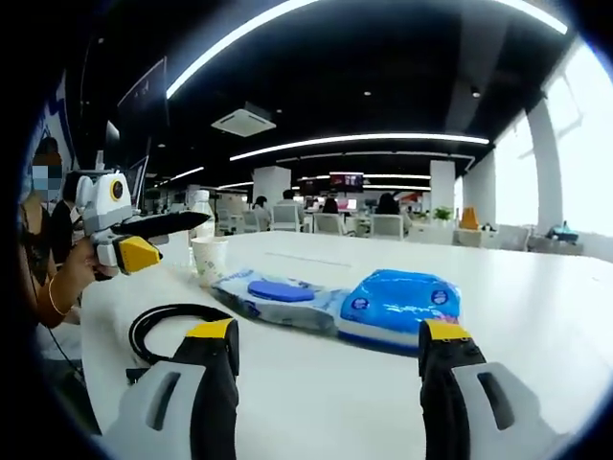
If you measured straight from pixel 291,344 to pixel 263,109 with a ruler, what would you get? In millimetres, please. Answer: 3803
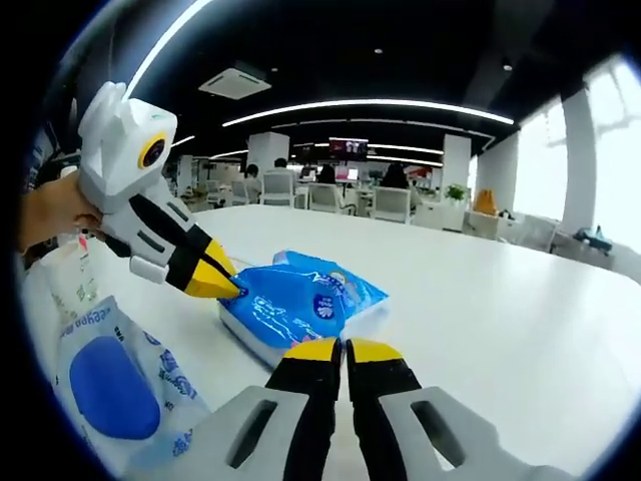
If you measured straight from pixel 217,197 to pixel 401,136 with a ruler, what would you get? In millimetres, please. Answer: 4341
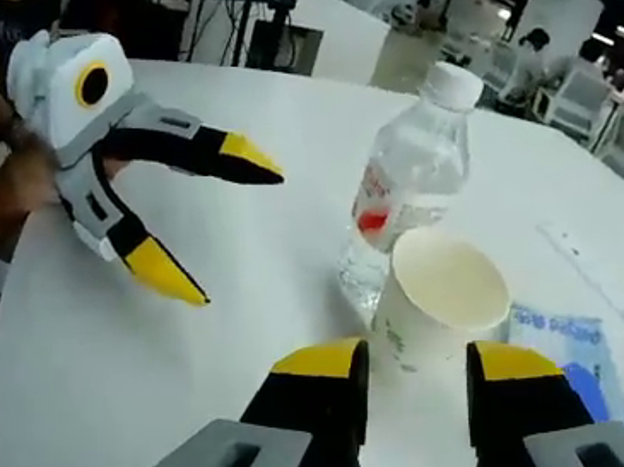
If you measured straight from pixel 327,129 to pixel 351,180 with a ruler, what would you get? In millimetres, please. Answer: 128
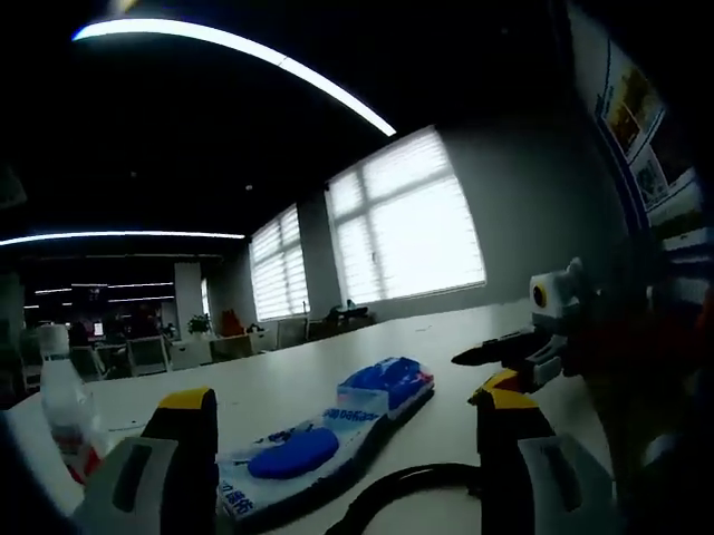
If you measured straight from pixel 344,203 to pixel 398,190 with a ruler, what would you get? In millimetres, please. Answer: 896
